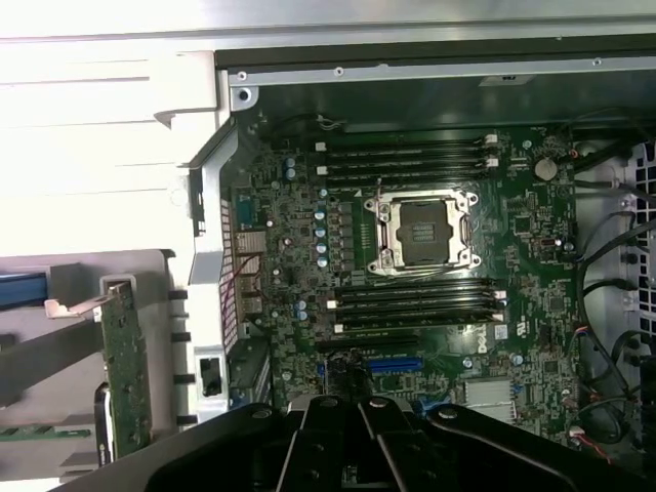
Question: Depth-wise, the silver bracket at (77, 308) or the surface at (352, 334): which comes first?
Answer: The silver bracket at (77, 308) is the nearer one.

Question: Please verify whether the lens is less than 20 centimetres from the surface at (619, 196).
Answer: No.

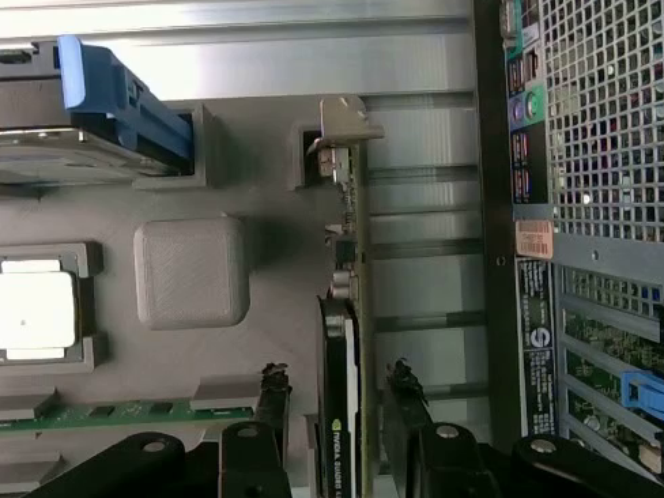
Question: Depth-wise, the surface at (207, 119) or the gpu at (343, 399): which comes first?
Answer: The gpu at (343, 399) is the nearer one.

Question: Please verify whether the lens is less than 30 centimetres from the surface at (342, 415).
Answer: Yes.

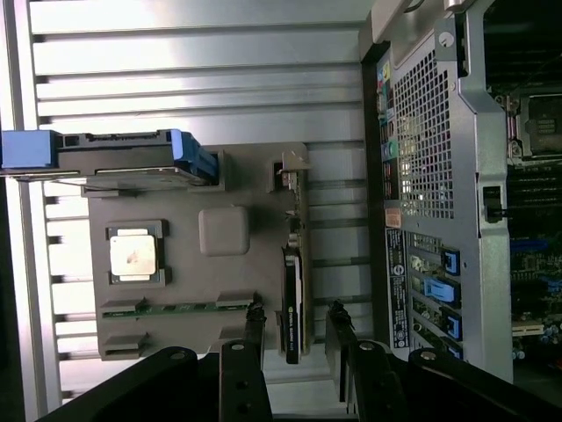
Question: Depth-wise, the surface at (263, 79) or the card at (292, 300): which comes first?
Answer: The card at (292, 300) is the nearer one.

Question: Please verify whether the lens is less than 60 centimetres from the surface at (340, 281).
Answer: Yes.

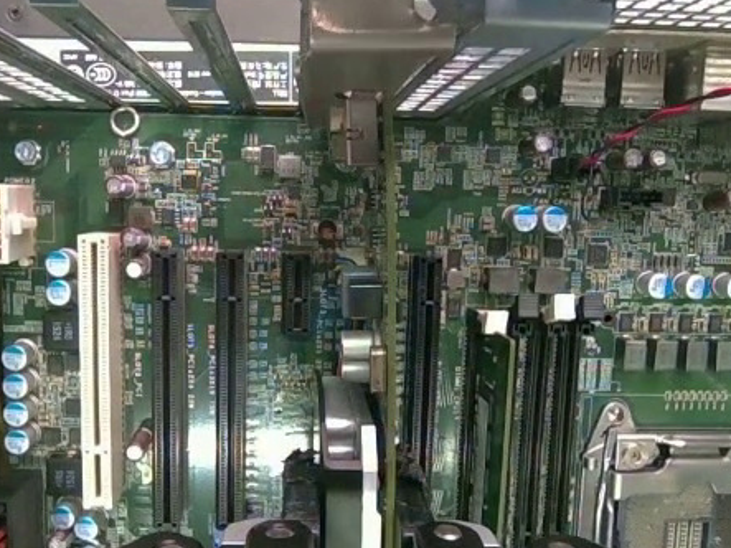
Question: Depth-wise, the surface at (42, 76) or the surface at (650, 124): which comes first?
Answer: The surface at (42, 76) is the nearer one.

Question: Please verify whether the lens is less than 9 centimetres from the motherboard at (236, 174).
Answer: No.

